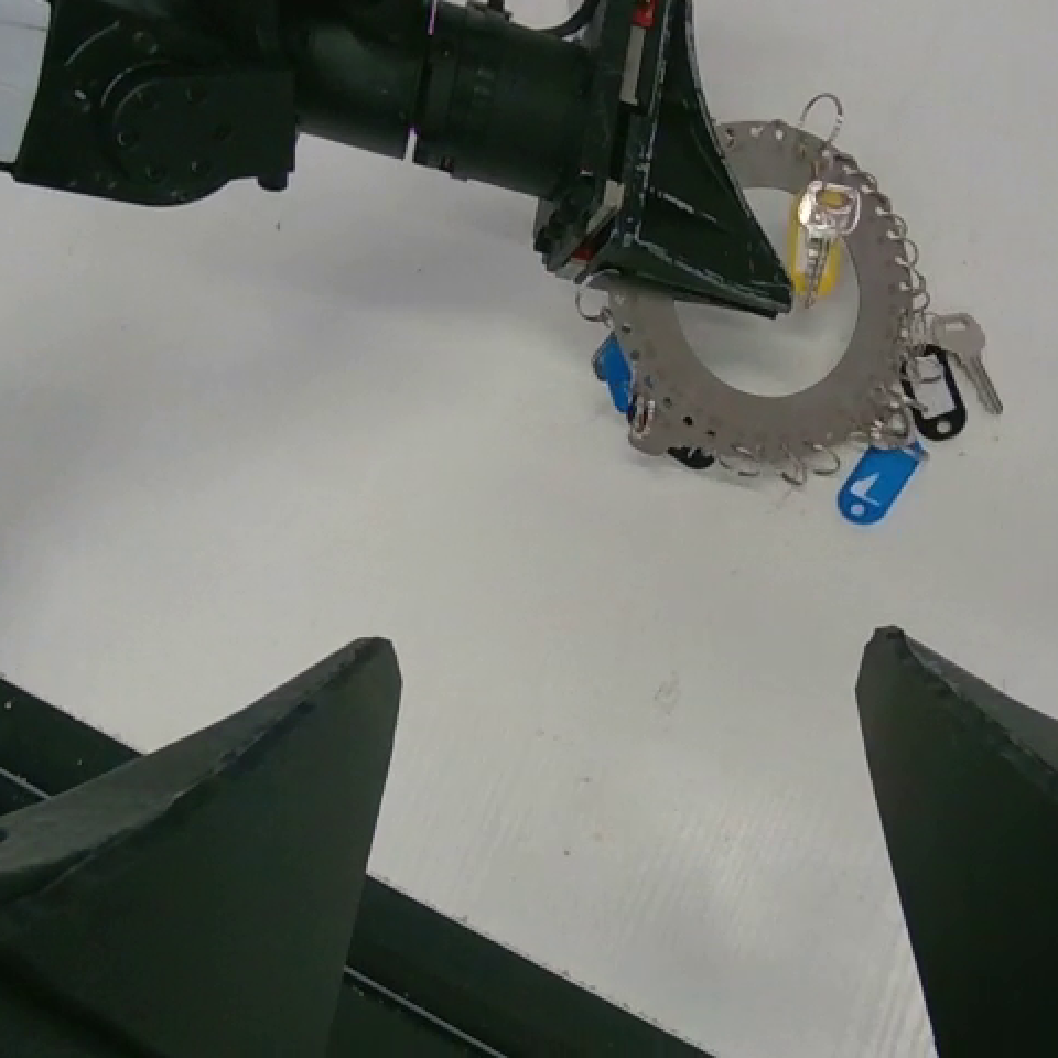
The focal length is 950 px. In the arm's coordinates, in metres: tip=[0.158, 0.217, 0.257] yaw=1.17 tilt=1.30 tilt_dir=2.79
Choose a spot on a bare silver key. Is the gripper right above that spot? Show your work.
Bare silver key: pixel (959, 340)
Spot straight below the gripper: (742, 833)
Gap right in the picture ≈ 0.110 m
Gap up in the picture ≈ 0.212 m
Picture right, in the arm's axes = (cos(yaw), sin(yaw)) = (cos(1.17), sin(1.17)) = (0.390, 0.921)
Picture up, in the arm's axes = (-sin(yaw), cos(yaw)) = (-0.921, 0.390)
Move = gap right × picture right + gap up × picture up = 0.110 × (0.390, 0.921) + 0.212 × (-0.921, 0.390) = (-0.152, 0.184) m
Target = tip + move = (0.158, 0.217) + (-0.152, 0.184) = (0.006, 0.401) m
Length of the move = √((-0.152)² + 0.184²) = 0.239 m
Lined up (within 0.02 m)? 0.239 ≥ 0.02, so no
